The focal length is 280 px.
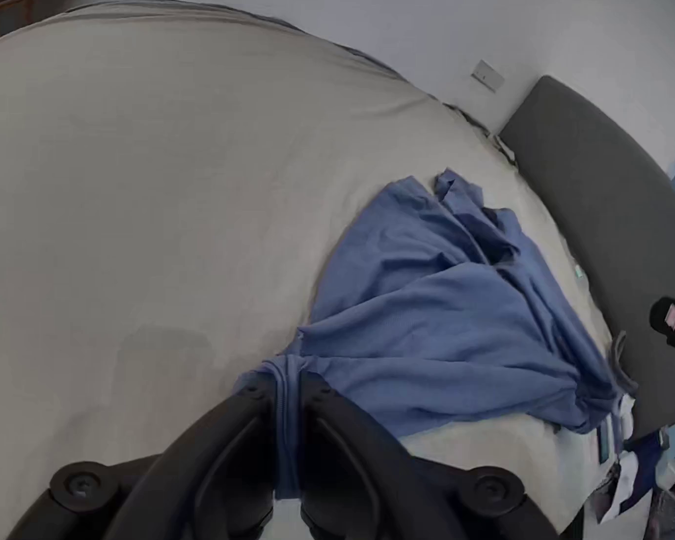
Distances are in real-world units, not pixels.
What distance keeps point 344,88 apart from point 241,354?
57.6cm

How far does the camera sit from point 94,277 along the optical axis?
4.85 inches

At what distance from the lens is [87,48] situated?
0.773 ft

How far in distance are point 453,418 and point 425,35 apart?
54.28 inches

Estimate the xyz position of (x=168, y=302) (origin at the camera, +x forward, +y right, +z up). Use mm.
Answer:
(142, -98, -20)

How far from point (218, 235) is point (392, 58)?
50.31 inches

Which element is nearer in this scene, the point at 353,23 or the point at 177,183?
the point at 177,183

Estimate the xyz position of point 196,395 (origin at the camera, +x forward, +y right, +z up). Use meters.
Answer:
(0.125, -0.072, -0.068)

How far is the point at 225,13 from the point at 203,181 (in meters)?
1.005

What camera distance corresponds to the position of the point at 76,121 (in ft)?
0.542

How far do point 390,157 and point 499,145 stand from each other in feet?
3.864

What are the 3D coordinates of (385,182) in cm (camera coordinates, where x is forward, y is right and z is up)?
(33.4, 6.2, 10.7)

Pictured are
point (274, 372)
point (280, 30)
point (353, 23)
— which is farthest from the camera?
point (353, 23)

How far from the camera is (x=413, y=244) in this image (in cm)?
26.5

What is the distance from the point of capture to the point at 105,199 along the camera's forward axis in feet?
0.491

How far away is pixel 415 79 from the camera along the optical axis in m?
1.087

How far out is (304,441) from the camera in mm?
85

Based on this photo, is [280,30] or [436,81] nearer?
[280,30]

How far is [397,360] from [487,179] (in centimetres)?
63.0

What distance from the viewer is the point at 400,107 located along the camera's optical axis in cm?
62.3

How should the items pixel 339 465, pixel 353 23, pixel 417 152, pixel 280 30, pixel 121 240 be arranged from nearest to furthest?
1. pixel 339 465
2. pixel 121 240
3. pixel 417 152
4. pixel 280 30
5. pixel 353 23

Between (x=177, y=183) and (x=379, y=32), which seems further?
(x=379, y=32)

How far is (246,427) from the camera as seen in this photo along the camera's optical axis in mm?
72
